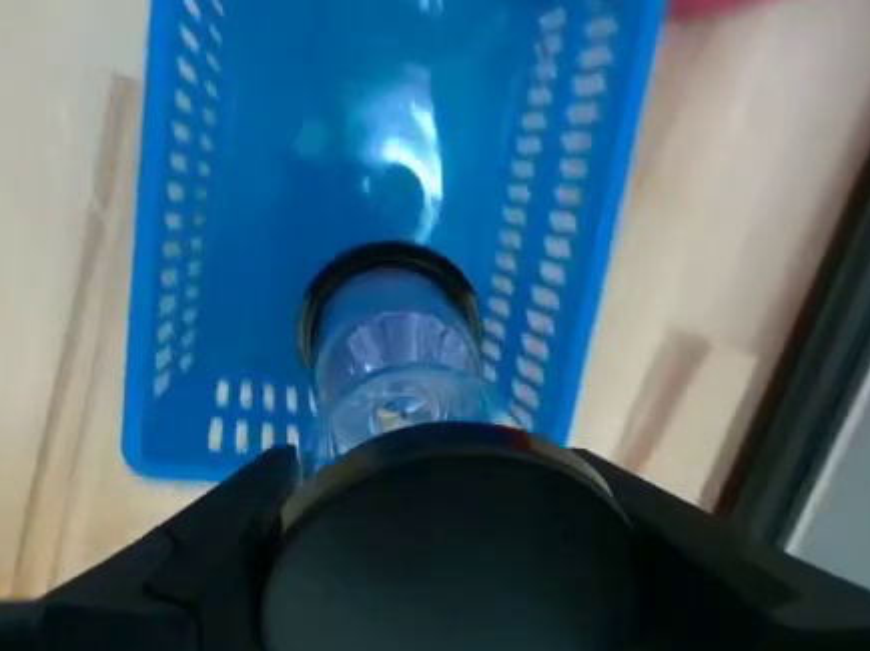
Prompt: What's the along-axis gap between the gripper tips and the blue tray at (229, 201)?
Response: The along-axis distance from the fingertips to the blue tray at (229, 201) works out to 0.102 m.

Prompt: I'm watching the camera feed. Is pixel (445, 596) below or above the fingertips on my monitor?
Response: In the picture, pixel (445, 596) is below the fingertips.

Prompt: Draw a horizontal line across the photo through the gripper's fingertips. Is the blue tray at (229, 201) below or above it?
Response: The blue tray at (229, 201) appears above the gripper's fingertips in the photo.

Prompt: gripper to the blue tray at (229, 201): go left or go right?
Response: Horizontally, the blue tray at (229, 201) is offset from the gripper to the left.

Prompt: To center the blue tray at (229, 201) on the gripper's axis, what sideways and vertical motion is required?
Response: The alignment correction needed for the blue tray at (229, 201) in the gripper's own frame is 0.051 m to the left and 0.033 m up.

